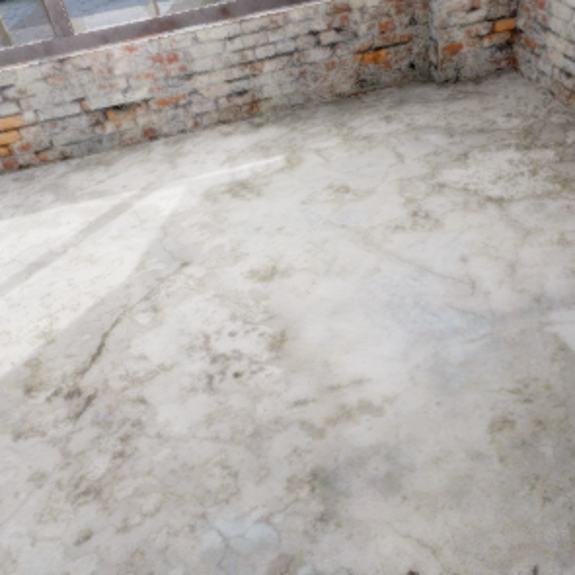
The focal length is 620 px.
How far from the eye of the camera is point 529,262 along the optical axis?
9.96 ft

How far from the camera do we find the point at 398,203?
367 cm

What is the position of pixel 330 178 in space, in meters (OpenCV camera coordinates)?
(0.28, -0.68, 4.05)

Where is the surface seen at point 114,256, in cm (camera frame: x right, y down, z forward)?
(-100, -16, 372)

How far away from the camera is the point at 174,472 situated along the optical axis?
2.37 m

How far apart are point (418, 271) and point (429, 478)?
1238 mm

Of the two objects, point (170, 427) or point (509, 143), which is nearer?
point (170, 427)

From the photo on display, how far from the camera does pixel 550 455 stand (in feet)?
7.03

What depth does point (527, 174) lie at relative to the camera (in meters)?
3.70

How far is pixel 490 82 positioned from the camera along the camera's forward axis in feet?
15.9

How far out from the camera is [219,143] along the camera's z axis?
4.75m

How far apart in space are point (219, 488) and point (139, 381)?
0.75m

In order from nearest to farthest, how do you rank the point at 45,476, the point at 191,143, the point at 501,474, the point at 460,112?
1. the point at 501,474
2. the point at 45,476
3. the point at 460,112
4. the point at 191,143

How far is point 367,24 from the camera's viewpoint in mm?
4789

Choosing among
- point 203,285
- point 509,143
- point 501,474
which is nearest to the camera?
point 501,474

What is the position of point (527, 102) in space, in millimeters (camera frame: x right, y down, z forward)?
(1708, -1292, 4472)

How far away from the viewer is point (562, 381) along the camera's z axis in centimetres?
240

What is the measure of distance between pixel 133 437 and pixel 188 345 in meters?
0.55

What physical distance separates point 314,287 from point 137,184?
73.2 inches

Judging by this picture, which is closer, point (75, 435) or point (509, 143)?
point (75, 435)

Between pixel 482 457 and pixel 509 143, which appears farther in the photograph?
pixel 509 143

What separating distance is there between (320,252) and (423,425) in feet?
4.34

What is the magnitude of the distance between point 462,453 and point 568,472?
14.3 inches
